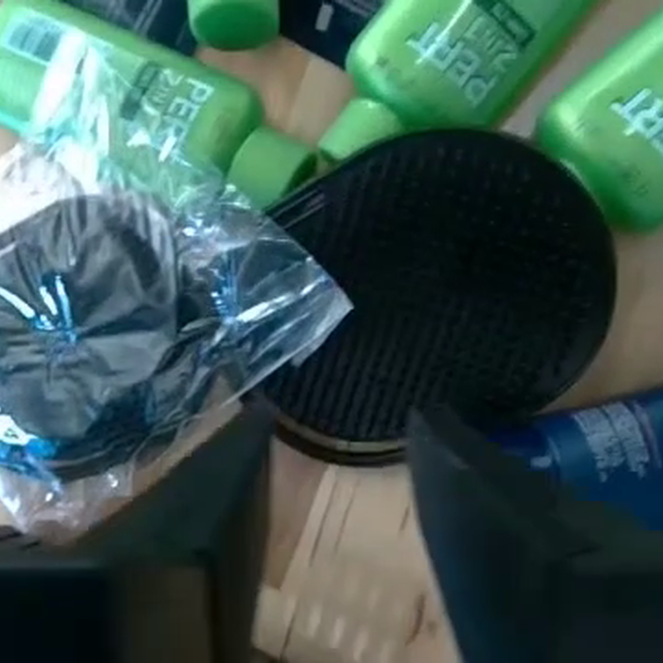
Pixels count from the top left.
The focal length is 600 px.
Prompt: which direction should the gripper slide sideways so it gets farther from the bright green bottle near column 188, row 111?
A: right B: left
Response: A

Prompt: Hey, if I want the gripper to line up with the bright green bottle, should it head down or up in the picture?
A: down B: up
Response: B

